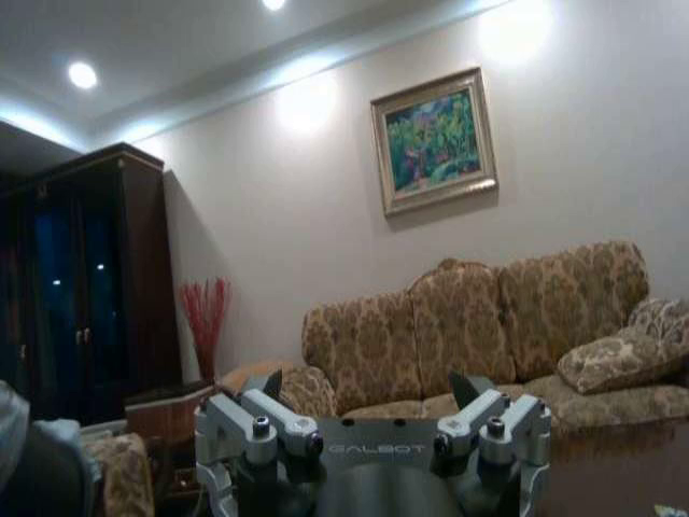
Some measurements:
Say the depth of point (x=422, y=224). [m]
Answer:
2.49
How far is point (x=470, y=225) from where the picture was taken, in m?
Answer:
2.42
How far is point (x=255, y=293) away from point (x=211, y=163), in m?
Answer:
0.90
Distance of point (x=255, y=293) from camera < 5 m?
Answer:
yep
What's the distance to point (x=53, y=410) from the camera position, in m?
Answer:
2.56
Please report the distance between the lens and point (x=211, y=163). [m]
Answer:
2.87
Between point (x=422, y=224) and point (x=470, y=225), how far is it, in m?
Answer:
0.33
